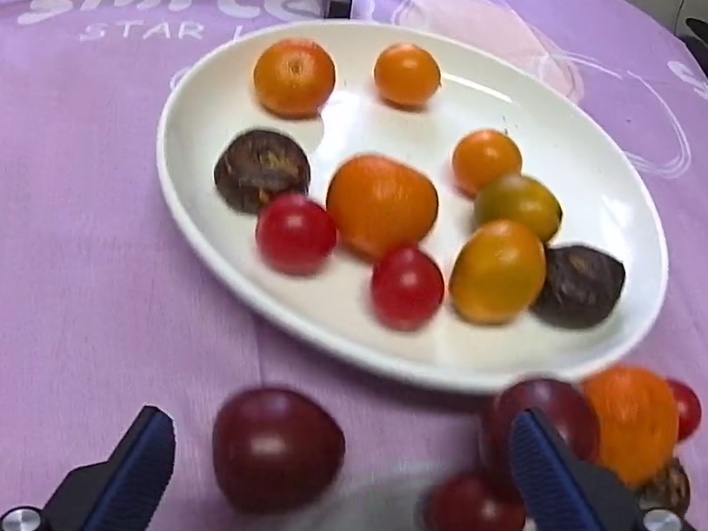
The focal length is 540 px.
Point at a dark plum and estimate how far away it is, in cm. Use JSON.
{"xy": [277, 448], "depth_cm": 14.5}
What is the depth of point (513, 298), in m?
0.202
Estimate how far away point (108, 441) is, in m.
0.165
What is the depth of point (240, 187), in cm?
21.5
